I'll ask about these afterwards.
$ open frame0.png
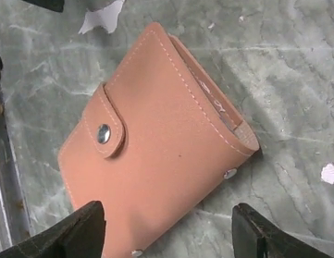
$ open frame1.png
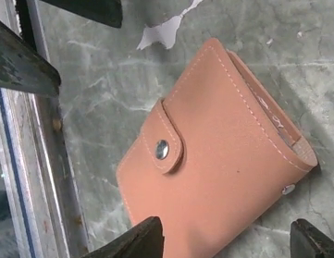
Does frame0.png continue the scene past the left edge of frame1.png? no
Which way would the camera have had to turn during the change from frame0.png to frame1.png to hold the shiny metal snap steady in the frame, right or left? right
